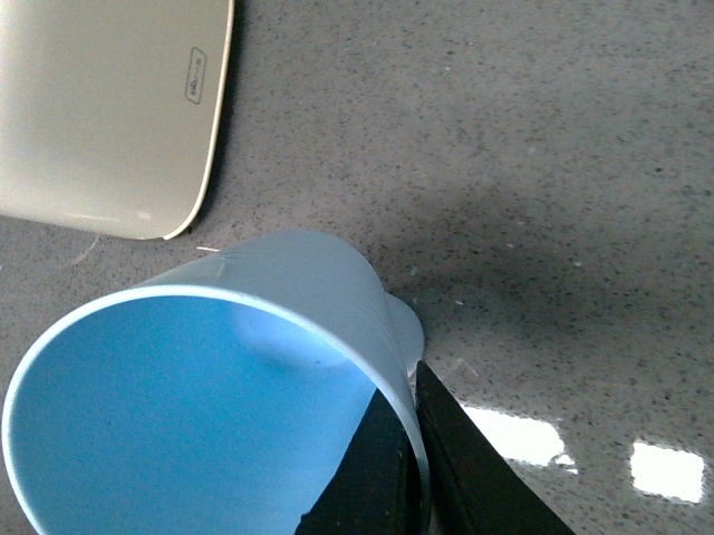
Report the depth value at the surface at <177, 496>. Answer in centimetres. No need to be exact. about 11 centimetres
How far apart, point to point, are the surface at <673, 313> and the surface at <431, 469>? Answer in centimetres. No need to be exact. about 20 centimetres
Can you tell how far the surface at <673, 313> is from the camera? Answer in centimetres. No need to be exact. about 22 centimetres
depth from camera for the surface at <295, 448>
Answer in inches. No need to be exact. about 6 inches
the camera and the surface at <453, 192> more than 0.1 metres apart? yes
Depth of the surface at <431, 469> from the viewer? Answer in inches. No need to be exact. about 3 inches
